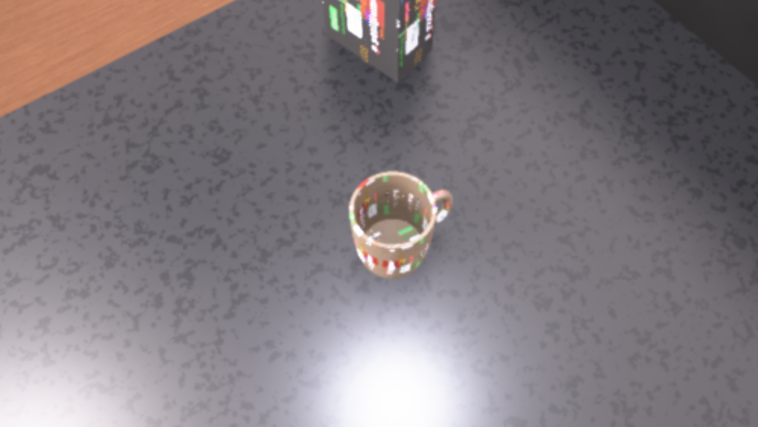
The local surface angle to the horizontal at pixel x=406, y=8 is 90 degrees.
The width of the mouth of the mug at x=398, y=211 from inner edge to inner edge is 8.2cm.
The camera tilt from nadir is 29 degrees.
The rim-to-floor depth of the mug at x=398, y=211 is 8.9cm.
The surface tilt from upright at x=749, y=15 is 0 degrees.
